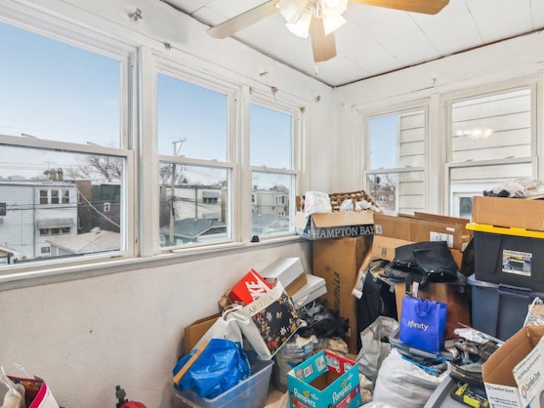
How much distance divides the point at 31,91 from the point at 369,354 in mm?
2630

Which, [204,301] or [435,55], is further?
[435,55]

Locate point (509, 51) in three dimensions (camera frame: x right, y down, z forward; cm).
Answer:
(197, -127, 248)

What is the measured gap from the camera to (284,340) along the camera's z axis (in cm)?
217

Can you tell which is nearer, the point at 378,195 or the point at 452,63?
the point at 452,63

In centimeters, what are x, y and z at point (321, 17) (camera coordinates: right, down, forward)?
(26, -96, 155)

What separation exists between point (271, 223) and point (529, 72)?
2487mm

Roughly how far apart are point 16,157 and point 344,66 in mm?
2745

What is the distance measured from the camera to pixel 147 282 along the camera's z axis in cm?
193

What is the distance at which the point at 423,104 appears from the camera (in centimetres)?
300

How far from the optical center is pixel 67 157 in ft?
5.70

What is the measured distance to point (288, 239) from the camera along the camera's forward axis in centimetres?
290

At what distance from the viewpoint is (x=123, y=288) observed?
5.97 feet

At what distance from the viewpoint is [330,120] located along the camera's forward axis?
3551 mm

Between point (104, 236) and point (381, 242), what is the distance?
2129mm

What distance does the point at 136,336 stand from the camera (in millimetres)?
1868

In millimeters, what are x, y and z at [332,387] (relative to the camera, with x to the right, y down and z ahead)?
(341, 1034, 1703)

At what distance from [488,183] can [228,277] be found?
2.43 meters

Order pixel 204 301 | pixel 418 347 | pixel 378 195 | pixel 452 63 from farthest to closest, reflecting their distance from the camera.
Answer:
pixel 378 195 > pixel 452 63 > pixel 204 301 > pixel 418 347

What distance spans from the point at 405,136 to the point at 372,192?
689mm

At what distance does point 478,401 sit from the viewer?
52.7 inches

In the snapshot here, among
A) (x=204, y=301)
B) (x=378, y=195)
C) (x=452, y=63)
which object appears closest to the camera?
(x=204, y=301)

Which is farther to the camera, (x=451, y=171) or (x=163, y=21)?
(x=451, y=171)
